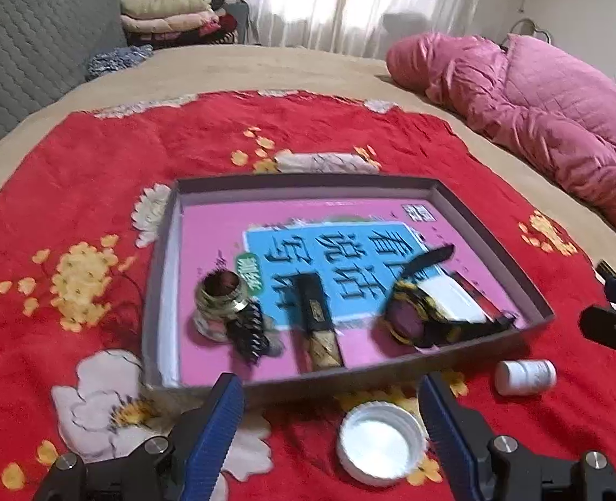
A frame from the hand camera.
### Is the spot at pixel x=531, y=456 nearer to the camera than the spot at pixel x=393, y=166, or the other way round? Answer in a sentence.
Checking the spot at pixel x=393, y=166 against the spot at pixel x=531, y=456, the one with less depth is the spot at pixel x=531, y=456.

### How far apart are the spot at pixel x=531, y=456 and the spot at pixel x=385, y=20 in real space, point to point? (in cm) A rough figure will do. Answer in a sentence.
The segment joining the spot at pixel x=531, y=456 and the spot at pixel x=385, y=20 has a length of 311 cm.

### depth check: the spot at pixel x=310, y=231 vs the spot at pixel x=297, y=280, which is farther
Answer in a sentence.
In terms of distance to the camera, between the spot at pixel x=310, y=231 and the spot at pixel x=297, y=280 the larger belongs to the spot at pixel x=310, y=231.

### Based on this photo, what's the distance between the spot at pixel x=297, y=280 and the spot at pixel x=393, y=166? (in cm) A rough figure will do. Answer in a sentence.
The straight-line distance between the spot at pixel x=297, y=280 and the spot at pixel x=393, y=166 is 31 cm.

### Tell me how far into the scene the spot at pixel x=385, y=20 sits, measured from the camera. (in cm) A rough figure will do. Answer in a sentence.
The camera is separated from the spot at pixel x=385, y=20 by 232 cm.

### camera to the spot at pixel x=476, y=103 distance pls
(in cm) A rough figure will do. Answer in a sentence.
The range from the camera to the spot at pixel x=476, y=103 is 77 cm.

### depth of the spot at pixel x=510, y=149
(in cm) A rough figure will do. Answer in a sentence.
The spot at pixel x=510, y=149 is at a depth of 72 cm.

